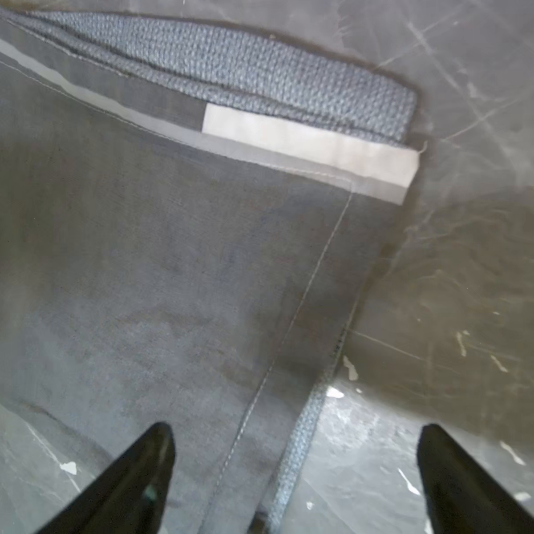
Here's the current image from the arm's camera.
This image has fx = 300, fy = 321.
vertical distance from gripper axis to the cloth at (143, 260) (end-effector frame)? It's 28 millimetres up.
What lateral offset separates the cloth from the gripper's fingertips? That's 70 millimetres left.
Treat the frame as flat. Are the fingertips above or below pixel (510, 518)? The fingertips appear above pixel (510, 518) in the frame.
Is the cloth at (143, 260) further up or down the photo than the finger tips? In the photo, the cloth at (143, 260) appears further up.
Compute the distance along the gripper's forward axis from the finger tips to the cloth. Approximately 66 millimetres.
